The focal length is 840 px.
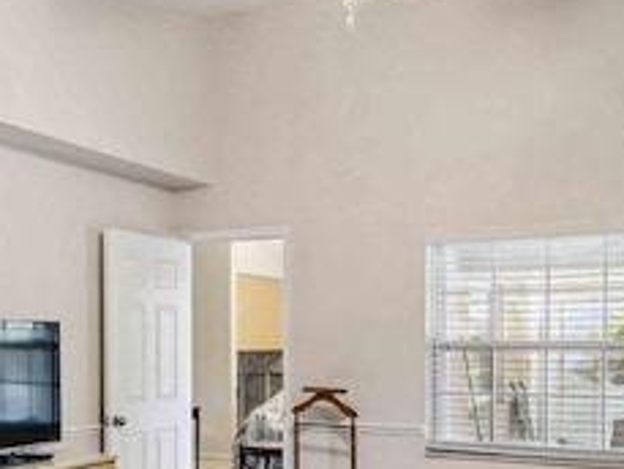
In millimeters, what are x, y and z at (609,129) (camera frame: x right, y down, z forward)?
(1532, -517, 4401)

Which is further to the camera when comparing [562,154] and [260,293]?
[260,293]

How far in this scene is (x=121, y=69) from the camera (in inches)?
193

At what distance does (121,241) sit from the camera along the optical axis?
16.6ft

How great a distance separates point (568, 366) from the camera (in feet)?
14.7

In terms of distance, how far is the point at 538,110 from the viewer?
4.60m

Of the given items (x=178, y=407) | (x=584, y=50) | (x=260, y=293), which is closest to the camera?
(x=584, y=50)

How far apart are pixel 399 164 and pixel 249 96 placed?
3.72 ft

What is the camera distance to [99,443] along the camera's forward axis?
4.83 metres

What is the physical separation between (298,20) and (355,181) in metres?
1.06

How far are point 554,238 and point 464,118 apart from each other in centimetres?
84

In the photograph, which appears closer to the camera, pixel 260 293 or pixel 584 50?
pixel 584 50

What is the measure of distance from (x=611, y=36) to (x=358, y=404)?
2.41m

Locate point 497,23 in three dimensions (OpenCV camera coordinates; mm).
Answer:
(1010, -1111, 4744)

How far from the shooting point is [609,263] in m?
4.41

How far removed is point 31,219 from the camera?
181 inches

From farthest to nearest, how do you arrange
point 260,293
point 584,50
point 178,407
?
point 260,293 → point 178,407 → point 584,50

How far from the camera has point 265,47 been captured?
544 cm

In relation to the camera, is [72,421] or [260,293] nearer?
[72,421]

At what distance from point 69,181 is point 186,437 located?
1800 mm

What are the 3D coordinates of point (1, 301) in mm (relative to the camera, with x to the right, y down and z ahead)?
(-1595, 362, 4356)

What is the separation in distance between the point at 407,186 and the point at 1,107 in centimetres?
217

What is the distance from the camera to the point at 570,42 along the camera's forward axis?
14.9 feet
